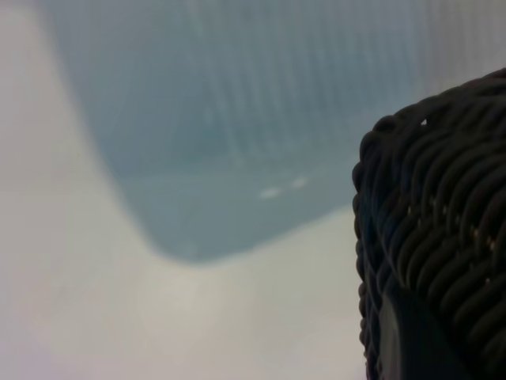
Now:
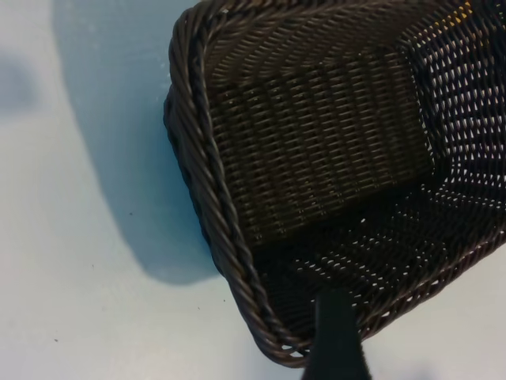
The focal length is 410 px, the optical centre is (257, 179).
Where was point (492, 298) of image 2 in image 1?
out of view
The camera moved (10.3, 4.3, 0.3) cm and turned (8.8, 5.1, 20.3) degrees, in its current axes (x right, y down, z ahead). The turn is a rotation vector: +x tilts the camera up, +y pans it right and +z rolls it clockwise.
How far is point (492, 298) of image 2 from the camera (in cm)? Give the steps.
Match in image 1: out of view, so can't triangulate
Estimated depth ≈ 31.5 cm
